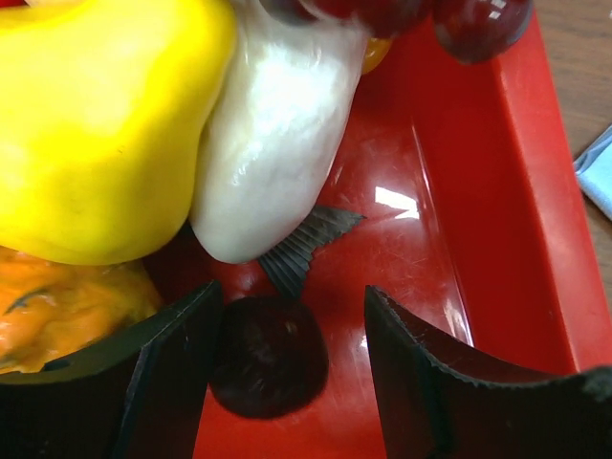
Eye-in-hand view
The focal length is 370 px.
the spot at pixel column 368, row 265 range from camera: 17.6 centimetres
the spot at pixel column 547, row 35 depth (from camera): 16.3 centimetres
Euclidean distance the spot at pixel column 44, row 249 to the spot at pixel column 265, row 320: 7.4 centimetres
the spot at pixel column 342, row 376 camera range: 18.2 centimetres
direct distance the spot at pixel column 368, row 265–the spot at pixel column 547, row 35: 12.9 centimetres
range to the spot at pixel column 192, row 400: 11.3 centimetres
